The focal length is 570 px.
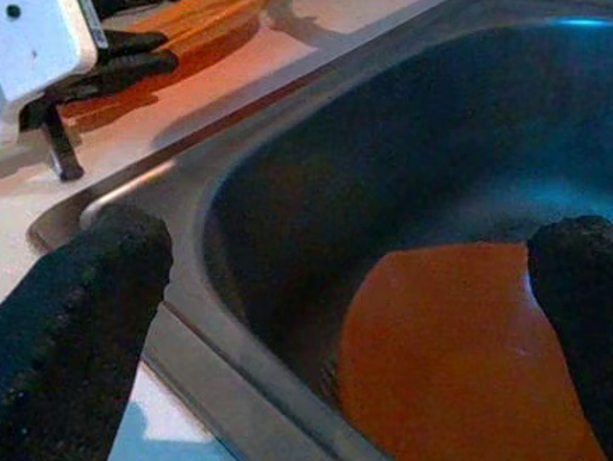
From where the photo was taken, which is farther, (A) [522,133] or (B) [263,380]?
(A) [522,133]

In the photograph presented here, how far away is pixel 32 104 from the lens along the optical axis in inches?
11.41

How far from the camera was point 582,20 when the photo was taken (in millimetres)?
392

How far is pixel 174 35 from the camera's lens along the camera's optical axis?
40.5 centimetres

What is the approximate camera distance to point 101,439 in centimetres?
7.9

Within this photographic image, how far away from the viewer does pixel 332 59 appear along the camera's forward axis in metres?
0.41

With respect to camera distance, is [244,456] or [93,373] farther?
[244,456]

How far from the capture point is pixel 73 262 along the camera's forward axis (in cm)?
7.6

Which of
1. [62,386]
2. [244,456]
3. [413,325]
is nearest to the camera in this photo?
[62,386]

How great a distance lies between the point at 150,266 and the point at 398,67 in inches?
13.33

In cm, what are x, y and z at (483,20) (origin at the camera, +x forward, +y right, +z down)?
(41.9, 13.6, -16.1)

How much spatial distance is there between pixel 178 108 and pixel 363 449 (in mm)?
276

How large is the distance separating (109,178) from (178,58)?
13.2cm

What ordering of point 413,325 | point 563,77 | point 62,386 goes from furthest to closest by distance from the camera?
point 563,77, point 413,325, point 62,386

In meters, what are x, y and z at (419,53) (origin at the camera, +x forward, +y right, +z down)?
(0.403, 0.083, -0.129)

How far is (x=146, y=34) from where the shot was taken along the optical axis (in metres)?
0.34

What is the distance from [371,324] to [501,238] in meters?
0.17

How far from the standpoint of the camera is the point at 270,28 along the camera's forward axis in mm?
480

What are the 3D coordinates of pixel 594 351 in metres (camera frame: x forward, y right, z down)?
(0.086, 0.043, 0.018)

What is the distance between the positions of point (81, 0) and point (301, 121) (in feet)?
0.48

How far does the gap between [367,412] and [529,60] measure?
0.28 meters

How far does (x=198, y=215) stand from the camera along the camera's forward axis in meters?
0.28
